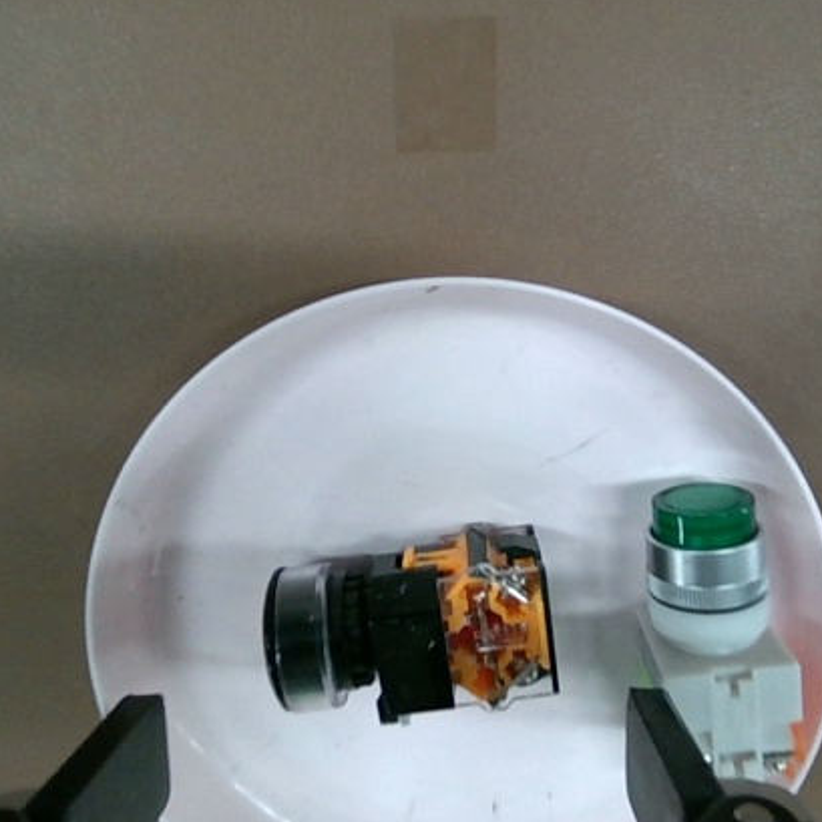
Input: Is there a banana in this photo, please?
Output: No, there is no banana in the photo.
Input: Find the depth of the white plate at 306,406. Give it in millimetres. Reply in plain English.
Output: 195mm, roughly.
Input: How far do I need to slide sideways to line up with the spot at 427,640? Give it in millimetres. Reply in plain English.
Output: 5mm right or so.
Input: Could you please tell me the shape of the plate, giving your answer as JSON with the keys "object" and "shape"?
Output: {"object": "plate", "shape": "round"}
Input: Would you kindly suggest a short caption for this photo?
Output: Two electrical components on a plate
